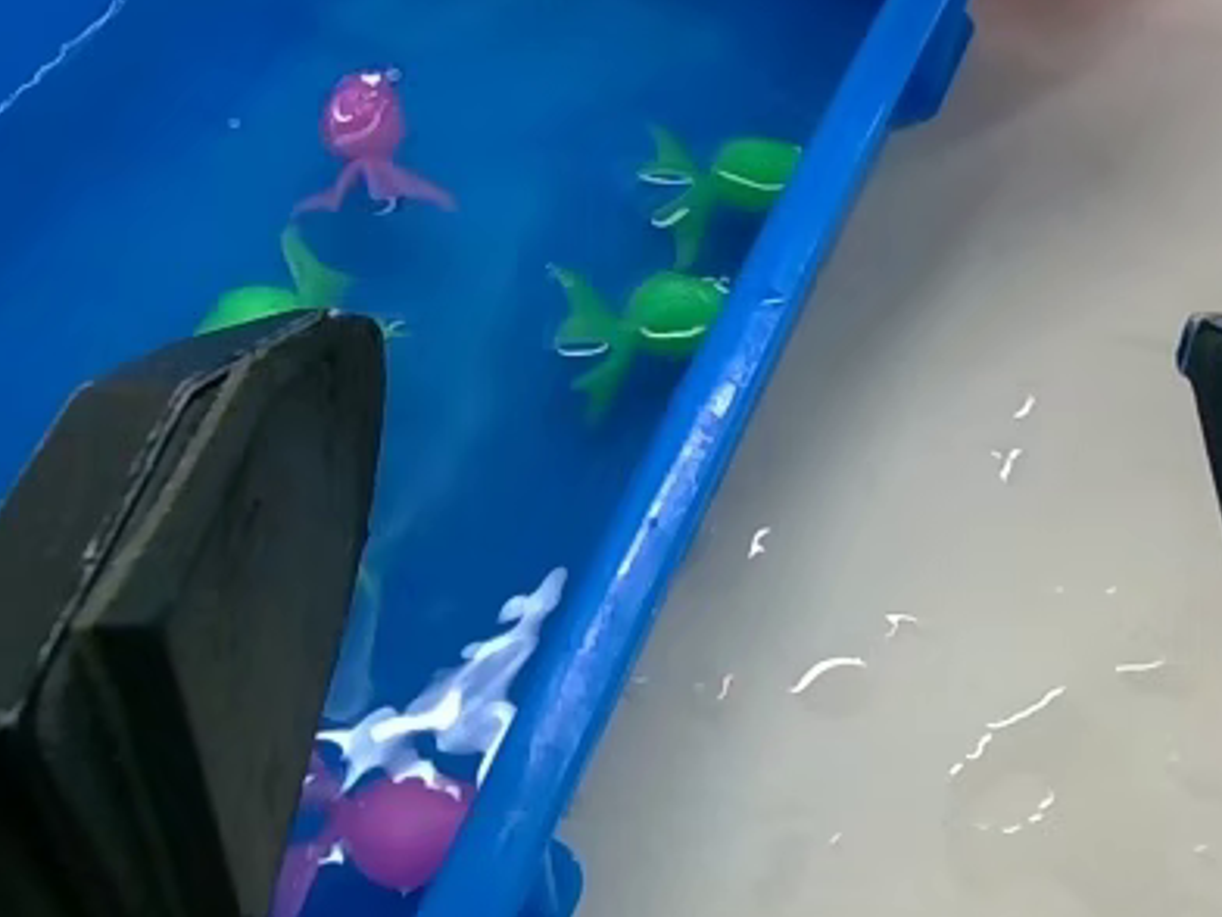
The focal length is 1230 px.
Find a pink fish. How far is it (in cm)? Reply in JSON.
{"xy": [360, 116], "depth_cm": 26.0}
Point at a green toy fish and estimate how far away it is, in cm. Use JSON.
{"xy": [303, 279], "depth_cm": 25.4}
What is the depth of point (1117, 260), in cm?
31.3
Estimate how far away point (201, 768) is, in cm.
6.2
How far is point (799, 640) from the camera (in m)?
0.251
